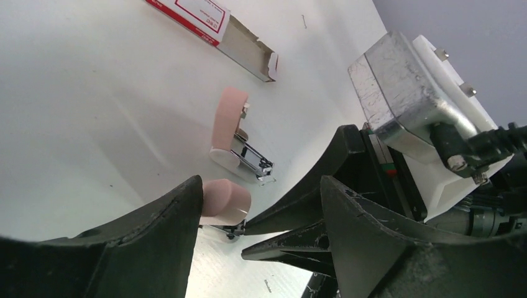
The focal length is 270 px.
The left/right gap between the gripper fingers and the box at (202, 15) measures 2 inches to the left.
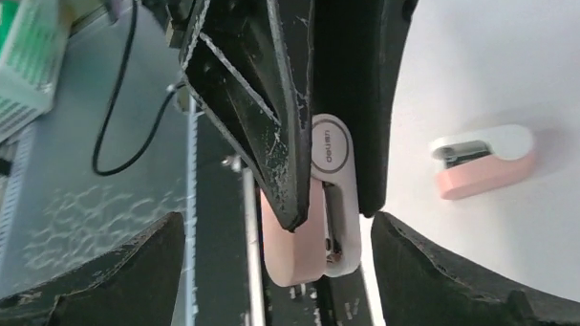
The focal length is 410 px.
The left/right gap between the gripper fingers and the pink stapler at (486, 156) measures 5 inches to the right.
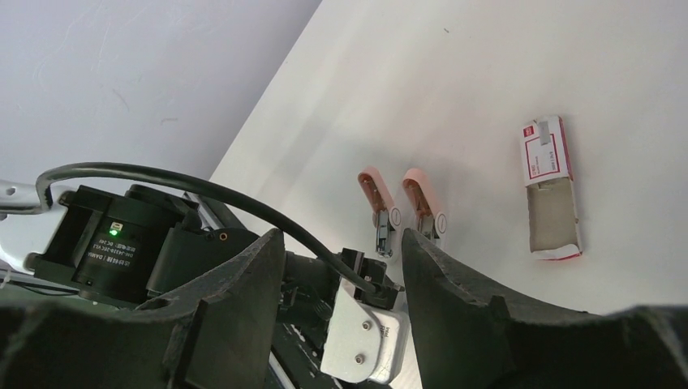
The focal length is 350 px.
The left/right gap between the gripper fingers and the box at (555, 237) measures 7 inches to the right.
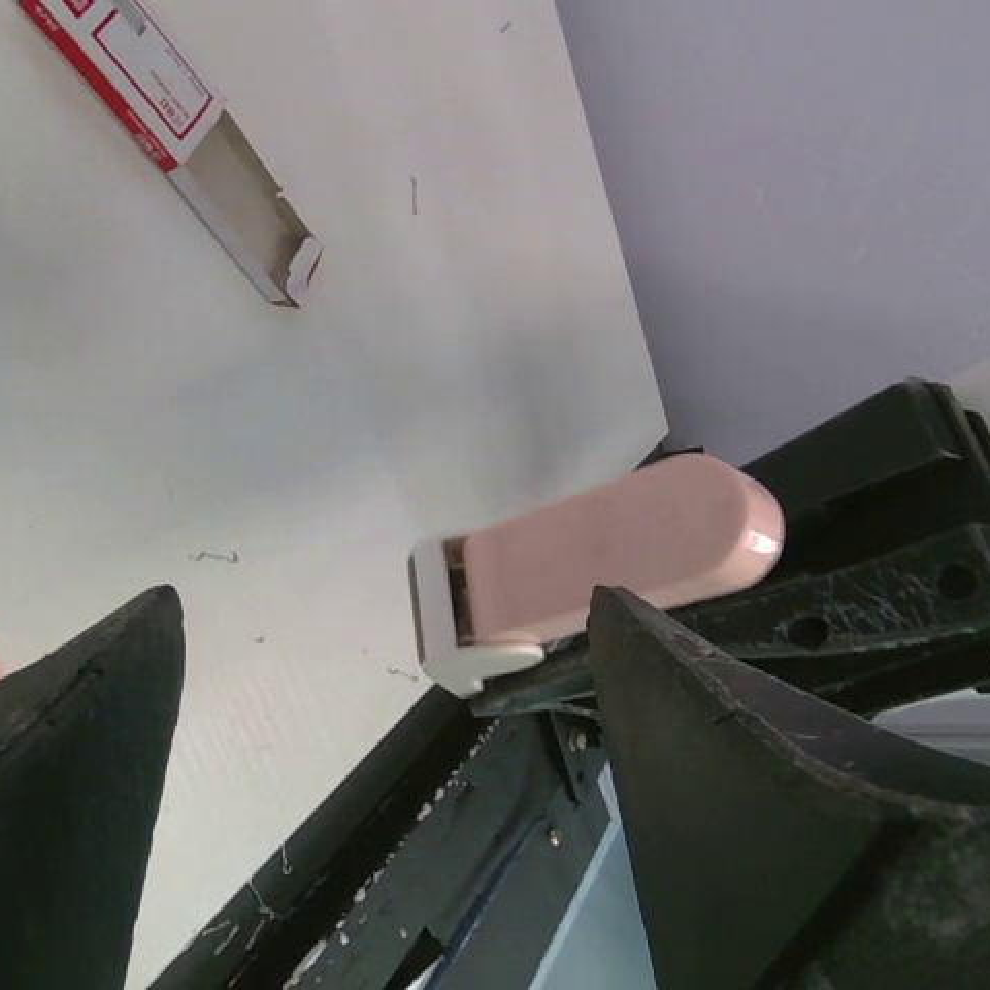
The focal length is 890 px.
The left/right gap between the gripper fingers and the box at (110, 40) measures 4 inches to the left.
